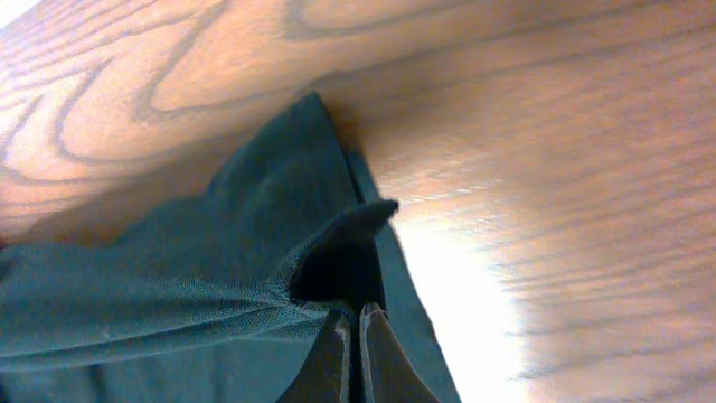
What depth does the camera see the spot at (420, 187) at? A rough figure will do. About 20 cm.
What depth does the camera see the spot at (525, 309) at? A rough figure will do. About 19 cm.
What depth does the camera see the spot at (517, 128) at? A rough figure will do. About 18 cm.
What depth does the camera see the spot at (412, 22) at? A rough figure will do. About 19 cm.
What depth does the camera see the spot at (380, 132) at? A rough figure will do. About 20 cm.
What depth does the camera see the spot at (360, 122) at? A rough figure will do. About 21 cm.
